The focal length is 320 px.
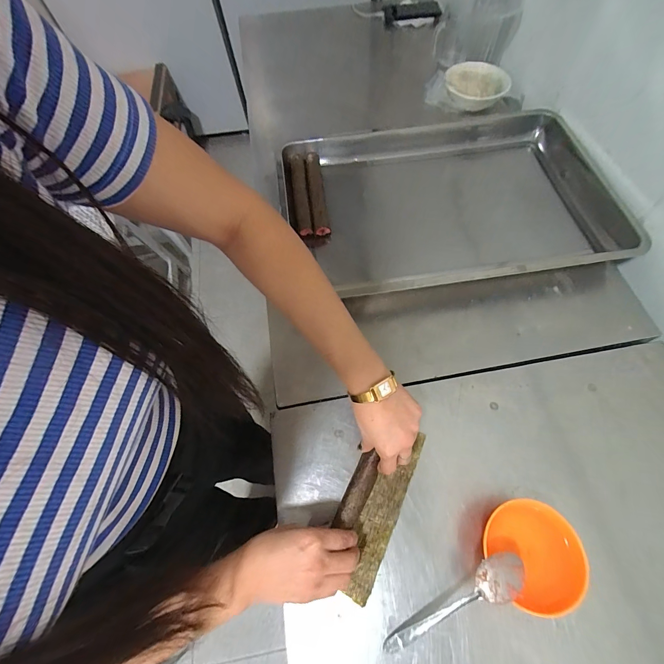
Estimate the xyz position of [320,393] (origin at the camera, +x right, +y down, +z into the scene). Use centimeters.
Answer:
(-1.6, 9.2, 47.5)

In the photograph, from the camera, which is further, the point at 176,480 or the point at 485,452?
the point at 485,452

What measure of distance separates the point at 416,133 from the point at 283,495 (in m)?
0.710

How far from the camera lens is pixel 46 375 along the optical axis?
15.0cm

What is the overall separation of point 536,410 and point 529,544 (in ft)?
0.553

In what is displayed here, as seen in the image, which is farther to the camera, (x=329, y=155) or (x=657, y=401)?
(x=329, y=155)

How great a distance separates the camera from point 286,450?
0.441 meters

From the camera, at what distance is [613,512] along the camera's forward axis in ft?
1.230

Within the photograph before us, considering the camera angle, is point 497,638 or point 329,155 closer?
point 497,638

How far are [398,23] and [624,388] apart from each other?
3.476ft

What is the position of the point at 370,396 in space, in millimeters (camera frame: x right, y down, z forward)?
(42, 69, 337)

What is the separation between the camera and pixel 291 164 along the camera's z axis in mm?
667

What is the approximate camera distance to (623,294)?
51.2 cm

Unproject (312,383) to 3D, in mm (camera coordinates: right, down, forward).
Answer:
(-27, 79, 485)

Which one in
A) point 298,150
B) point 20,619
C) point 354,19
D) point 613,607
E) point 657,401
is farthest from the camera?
point 354,19

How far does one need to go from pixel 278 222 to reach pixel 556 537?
44.4 cm

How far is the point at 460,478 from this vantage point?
16.30 inches

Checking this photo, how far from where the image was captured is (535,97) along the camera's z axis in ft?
2.803

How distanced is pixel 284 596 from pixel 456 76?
0.949m

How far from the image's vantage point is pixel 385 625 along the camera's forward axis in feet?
1.141

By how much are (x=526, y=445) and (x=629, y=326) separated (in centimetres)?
26.2

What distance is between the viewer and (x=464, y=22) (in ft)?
2.208

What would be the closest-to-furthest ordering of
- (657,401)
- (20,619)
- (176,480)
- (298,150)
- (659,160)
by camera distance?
(20,619) → (176,480) → (657,401) → (659,160) → (298,150)
